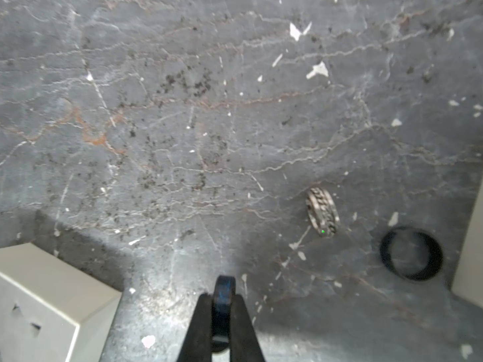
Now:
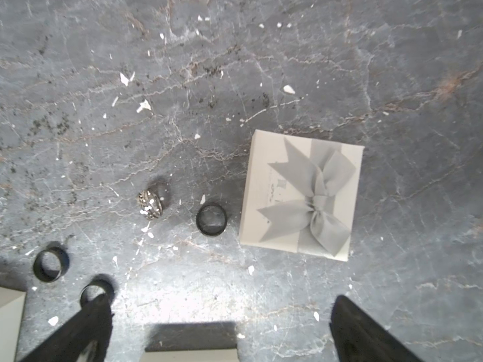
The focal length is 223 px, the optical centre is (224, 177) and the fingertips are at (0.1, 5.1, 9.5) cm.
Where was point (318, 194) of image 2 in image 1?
out of view
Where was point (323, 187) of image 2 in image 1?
out of view
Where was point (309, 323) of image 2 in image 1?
out of view
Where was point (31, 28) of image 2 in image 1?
out of view
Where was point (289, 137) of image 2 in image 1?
out of view
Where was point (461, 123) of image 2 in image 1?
out of view
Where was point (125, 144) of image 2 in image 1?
[283, 120]
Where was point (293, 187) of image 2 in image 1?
out of view
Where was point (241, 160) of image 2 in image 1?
[470, 170]
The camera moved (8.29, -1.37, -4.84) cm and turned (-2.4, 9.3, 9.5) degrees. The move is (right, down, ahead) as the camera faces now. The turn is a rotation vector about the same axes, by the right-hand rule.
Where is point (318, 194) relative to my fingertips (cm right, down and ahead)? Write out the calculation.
In image 1: out of view, so can't triangulate
Depth ≈ 14.9 cm
Right of the camera = (x − centre x) × depth ÷ focal length = (318 − 224) × 14.9 ÷ 223 = 6.3 cm
Down from the camera = (y − centre y) × depth ÷ focal length = (194 − 177) × 14.9 ÷ 223 = 1.1 cm
From the fingertips = (right, down, depth) − fingertips = (6.3, 1.1, 14.9) − (0.1, 5.1, 9.5) = (6.2, -4.0, 5.4) cm
Between the fingers? no
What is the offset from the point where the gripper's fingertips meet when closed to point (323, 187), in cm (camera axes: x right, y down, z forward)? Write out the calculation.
In image 1: out of view, so can't triangulate
Depth ≈ 14.8 cm
Right of the camera = (x − centre x) × depth ÷ focal length = (323 − 224) × 14.8 ÷ 223 = 6.6 cm
Down from the camera = (y − centre y) × depth ÷ focal length = (187 − 177) × 14.8 ÷ 223 = 0.7 cm
From the fingertips = (right, down, depth) − fingertips = (6.6, 0.7, 14.8) − (0.1, 5.1, 9.5) = (6.5, -4.4, 5.3) cm
Between the fingers? no
